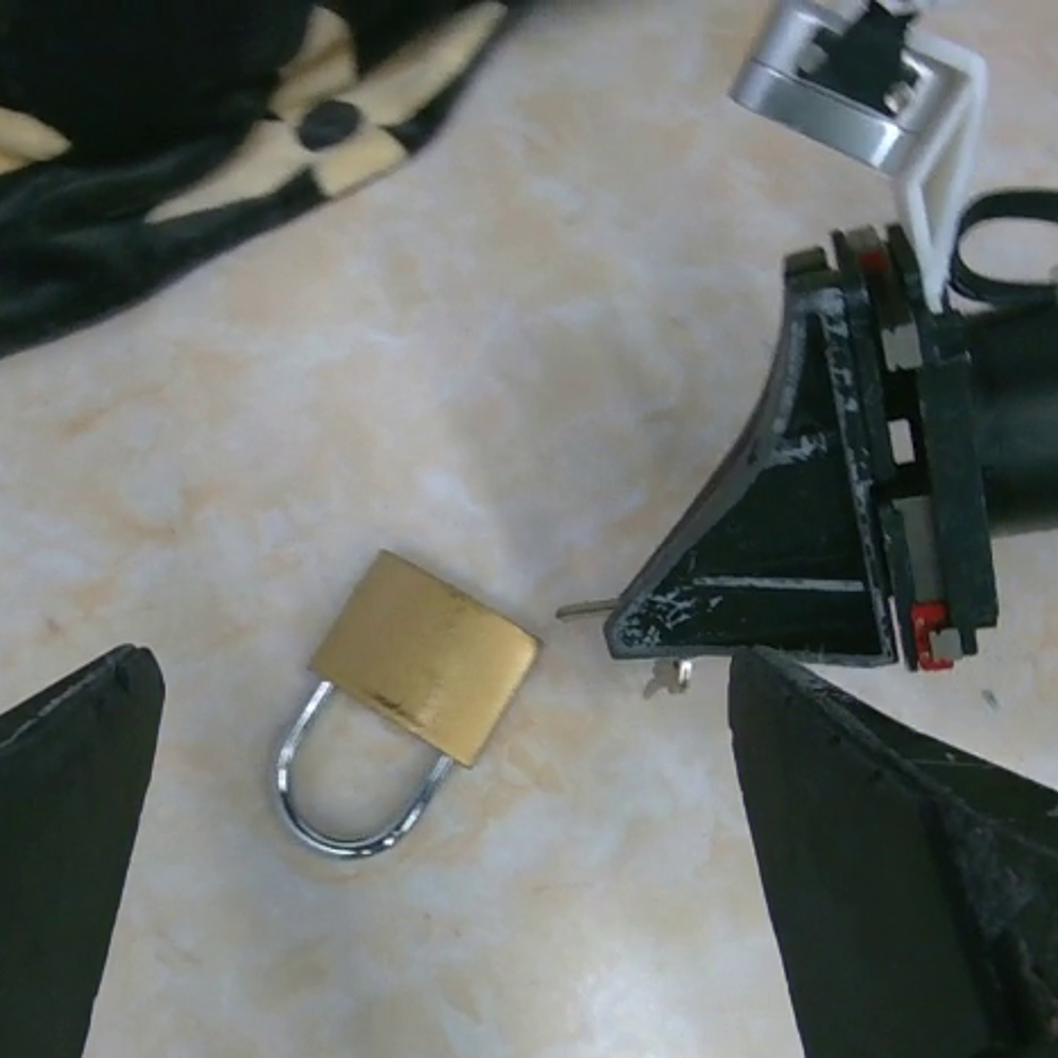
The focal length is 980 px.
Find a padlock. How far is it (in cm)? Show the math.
Pixel: (422, 655)
Opposite edges: (310, 846), (465, 593)
Size in pixels = √((465 − 310)² + (846 − 593)²) = 297 px
Real size ≈ 9.9 cm
Distance from the camera = focal length × real size / size in pixels = 980 × 9.9 / 297 = 32.7 cm
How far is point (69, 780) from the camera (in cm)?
11.4
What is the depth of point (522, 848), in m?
0.328
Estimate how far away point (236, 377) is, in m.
0.387
